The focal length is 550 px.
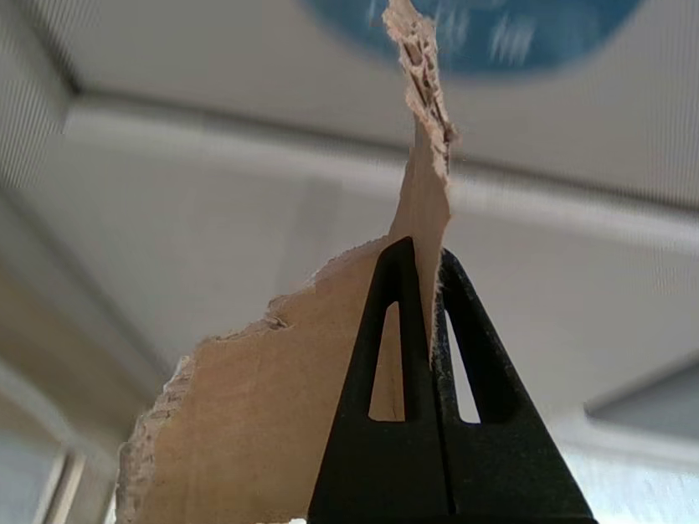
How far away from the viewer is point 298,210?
0.765 feet

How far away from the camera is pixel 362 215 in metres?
0.231

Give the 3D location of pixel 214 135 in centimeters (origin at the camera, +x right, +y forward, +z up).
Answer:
(-5.2, 21.3, 4.9)

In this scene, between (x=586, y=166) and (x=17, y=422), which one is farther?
(x=17, y=422)

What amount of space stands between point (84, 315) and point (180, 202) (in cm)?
20.2

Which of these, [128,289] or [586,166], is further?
[128,289]

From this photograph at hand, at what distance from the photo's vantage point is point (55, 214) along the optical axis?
0.259 metres

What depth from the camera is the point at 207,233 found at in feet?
0.853

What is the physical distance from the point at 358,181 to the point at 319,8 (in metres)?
0.076

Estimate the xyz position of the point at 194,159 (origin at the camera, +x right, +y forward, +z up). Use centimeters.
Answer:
(-6.0, 21.4, 4.0)

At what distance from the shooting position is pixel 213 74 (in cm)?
18.5

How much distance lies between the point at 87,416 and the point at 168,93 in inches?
14.87

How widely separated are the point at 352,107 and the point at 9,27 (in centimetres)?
10.9

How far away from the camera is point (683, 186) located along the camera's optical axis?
0.666ft

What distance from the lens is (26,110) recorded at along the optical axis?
203mm

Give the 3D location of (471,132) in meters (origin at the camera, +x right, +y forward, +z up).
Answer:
(0.044, 0.196, 0.046)

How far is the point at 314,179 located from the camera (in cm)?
21.6

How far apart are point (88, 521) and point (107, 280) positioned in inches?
17.33

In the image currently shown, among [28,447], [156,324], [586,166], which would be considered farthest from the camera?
[28,447]

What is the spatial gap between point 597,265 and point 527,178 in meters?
0.060

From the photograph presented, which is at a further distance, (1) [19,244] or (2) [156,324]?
(2) [156,324]

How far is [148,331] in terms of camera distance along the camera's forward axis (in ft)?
1.328

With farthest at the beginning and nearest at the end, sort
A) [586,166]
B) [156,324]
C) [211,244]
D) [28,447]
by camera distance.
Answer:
[28,447] → [156,324] → [211,244] → [586,166]
